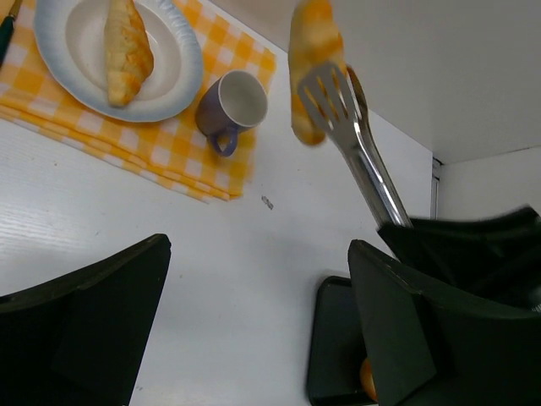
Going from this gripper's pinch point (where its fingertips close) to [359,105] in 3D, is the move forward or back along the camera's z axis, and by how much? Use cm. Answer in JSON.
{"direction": "forward", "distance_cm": 16.0}

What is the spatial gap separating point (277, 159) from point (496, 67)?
17.21 inches

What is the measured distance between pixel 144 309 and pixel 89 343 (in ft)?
0.119

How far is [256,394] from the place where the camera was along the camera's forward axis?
54.2cm

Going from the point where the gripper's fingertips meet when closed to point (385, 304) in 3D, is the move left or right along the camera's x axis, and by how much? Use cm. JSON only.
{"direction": "right", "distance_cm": 4.3}

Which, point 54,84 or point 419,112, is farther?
point 419,112

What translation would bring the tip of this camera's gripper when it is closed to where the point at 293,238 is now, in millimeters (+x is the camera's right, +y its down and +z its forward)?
(50, 43, 477)

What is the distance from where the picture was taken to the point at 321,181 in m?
0.688

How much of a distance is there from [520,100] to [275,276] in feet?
2.049

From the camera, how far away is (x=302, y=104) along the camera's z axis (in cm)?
32.9

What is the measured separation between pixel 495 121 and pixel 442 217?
32.9 cm

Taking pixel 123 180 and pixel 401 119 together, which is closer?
pixel 123 180

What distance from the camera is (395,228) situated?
30.7 centimetres

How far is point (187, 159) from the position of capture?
50.1cm

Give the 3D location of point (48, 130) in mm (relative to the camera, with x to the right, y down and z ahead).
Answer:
(-271, -92, 401)

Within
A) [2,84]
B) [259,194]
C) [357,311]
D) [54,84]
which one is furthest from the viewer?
[357,311]

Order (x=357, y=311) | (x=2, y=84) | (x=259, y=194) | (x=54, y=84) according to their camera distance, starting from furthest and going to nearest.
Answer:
(x=357, y=311) → (x=259, y=194) → (x=54, y=84) → (x=2, y=84)

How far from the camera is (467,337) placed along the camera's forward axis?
63mm

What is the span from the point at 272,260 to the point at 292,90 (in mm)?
336

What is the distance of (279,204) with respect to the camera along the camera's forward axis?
2.015 ft

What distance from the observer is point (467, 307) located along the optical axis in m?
0.073

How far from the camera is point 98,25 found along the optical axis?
43.9 cm

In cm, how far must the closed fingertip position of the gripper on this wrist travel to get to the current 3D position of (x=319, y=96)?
20.8

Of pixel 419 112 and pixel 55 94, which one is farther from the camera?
pixel 419 112

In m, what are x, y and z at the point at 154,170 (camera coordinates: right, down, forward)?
(-0.165, -0.051, 0.471)

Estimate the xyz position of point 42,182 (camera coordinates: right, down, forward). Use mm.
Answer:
(-277, -29, 399)

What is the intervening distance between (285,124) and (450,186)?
0.646 metres
